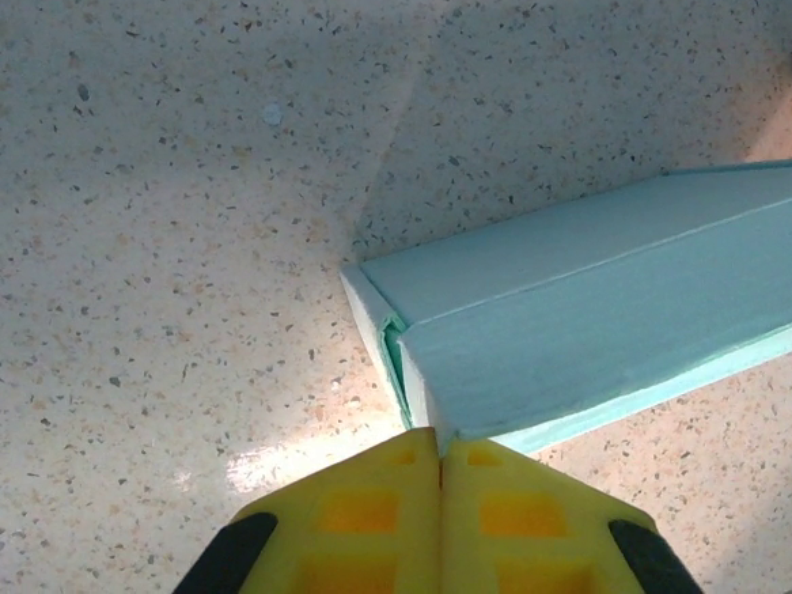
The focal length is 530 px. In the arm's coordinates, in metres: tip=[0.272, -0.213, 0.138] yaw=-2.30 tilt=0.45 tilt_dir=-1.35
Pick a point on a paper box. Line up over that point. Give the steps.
Paper box: at (523, 332)
Spot straight below the gripper: (365, 330)
Gap right in the image ≈ 0.018 m
Gap up in the image ≈ 0.020 m
Image right, in the arm's axes = (cos(yaw), sin(yaw)) = (cos(-2.30), sin(-2.30)) = (-0.666, -0.746)
Image up, in the arm's axes = (-sin(yaw), cos(yaw)) = (0.746, -0.666)
Move = gap right × image right + gap up × image up = 0.018 × (-0.666, -0.746) + 0.020 × (0.746, -0.666) = (0.003, -0.027) m
New position = tip + move = (0.272, -0.213) + (0.003, -0.027) = (0.275, -0.240) m
Distance to move = √(0.003² + (-0.027)²) = 0.027 m
Lined up before the move (within 0.02 m)? 0.027 ≥ 0.02, so no
